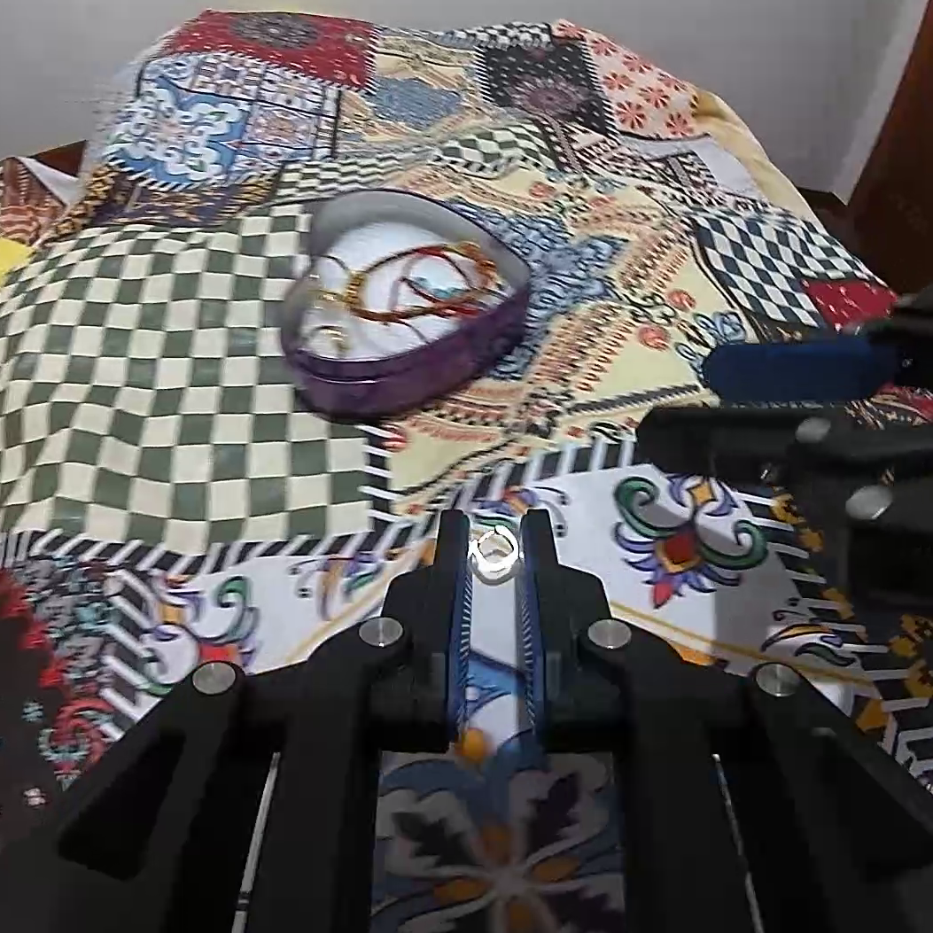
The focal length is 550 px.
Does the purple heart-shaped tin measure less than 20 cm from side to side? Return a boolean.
true

